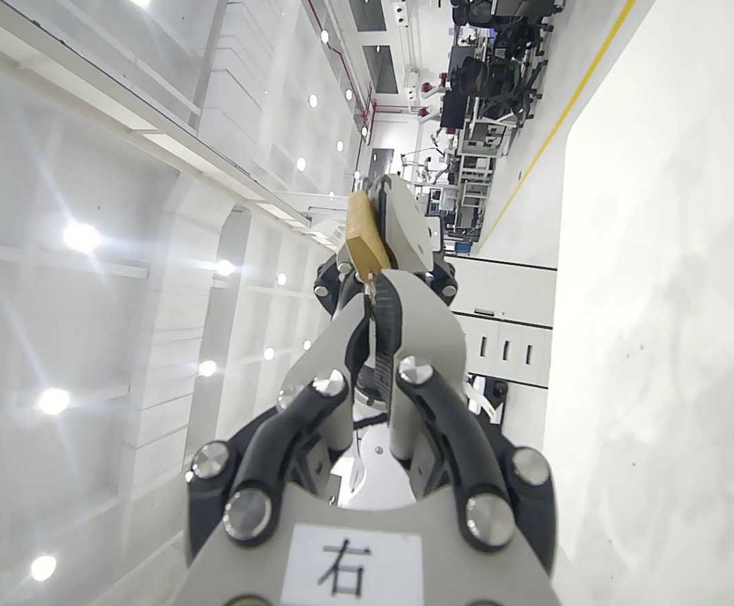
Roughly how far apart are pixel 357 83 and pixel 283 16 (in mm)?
2106

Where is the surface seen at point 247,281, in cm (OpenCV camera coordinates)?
(-160.0, -31.4, 444.4)

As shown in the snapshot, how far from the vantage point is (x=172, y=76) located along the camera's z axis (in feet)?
9.782

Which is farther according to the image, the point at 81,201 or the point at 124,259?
the point at 124,259

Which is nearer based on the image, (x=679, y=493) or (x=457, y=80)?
(x=679, y=493)

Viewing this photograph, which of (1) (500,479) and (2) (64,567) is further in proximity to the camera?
(2) (64,567)

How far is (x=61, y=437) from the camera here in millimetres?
2668

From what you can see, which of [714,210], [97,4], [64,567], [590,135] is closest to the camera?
[714,210]

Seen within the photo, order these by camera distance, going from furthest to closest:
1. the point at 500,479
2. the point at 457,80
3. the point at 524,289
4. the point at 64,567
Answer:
the point at 457,80, the point at 64,567, the point at 524,289, the point at 500,479

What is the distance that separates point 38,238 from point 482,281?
3.281 meters

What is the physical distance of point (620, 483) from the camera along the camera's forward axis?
0.296 meters

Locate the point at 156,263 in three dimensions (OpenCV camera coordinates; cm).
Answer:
(-212.4, -41.6, 323.6)

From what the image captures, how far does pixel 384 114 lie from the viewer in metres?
5.927

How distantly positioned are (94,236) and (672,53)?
3627 millimetres

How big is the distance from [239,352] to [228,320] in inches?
21.96

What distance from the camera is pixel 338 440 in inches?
3.48

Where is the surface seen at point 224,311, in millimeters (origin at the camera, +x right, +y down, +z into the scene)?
(-1784, 93, 4121)

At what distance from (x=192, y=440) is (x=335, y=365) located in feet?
15.269

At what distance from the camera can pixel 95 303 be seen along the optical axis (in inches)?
110.44

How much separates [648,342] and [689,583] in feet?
0.558

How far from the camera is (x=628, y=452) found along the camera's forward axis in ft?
0.948

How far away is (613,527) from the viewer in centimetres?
29.8

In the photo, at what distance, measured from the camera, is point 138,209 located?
302.5 cm
